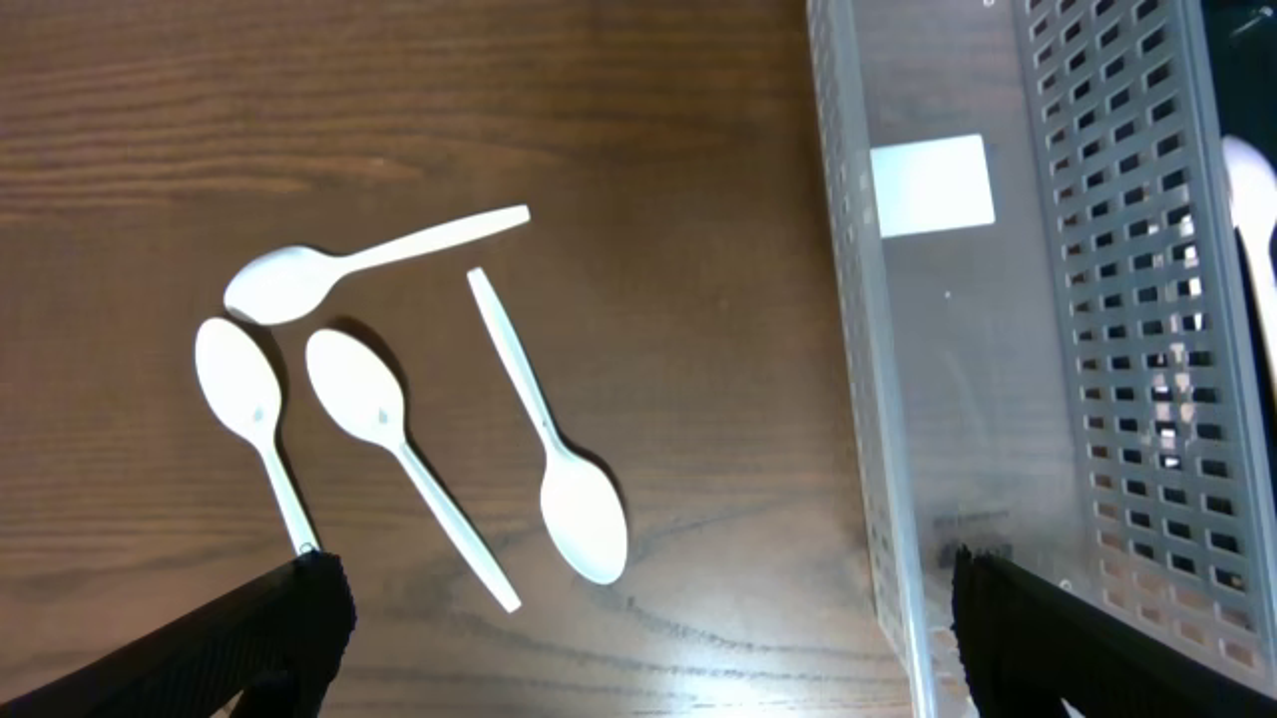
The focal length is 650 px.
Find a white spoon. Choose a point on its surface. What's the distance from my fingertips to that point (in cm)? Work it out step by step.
Where the fingertips would meet: pixel (636, 589), depth ≈ 9.5 cm
White spoon: pixel (232, 367), depth ≈ 32.9 cm
Forward = object depth - fingertip depth = 32.9 - 9.5 = 23.4 cm
Right of the fingertips ≈ -20.9 cm
Down from the fingertips ≈ -3.0 cm
Distance = sqrt(forward^2 + right^2 + down^2) = sqrt(23.4^2 + (-20.9)^2 + (-3.0)^2) = 31.5 cm
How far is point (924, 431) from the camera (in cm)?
31.5
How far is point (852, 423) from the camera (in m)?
0.318
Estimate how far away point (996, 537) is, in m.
0.312
